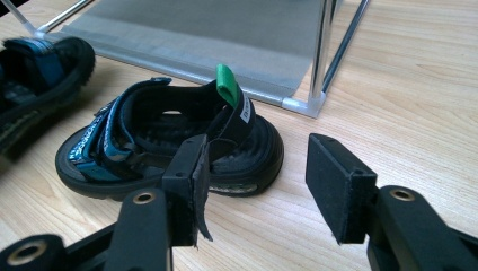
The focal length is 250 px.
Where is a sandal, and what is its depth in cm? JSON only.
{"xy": [115, 156], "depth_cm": 15.2}
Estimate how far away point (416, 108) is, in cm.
22.3
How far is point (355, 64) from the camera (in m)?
0.27
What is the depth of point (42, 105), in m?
0.25
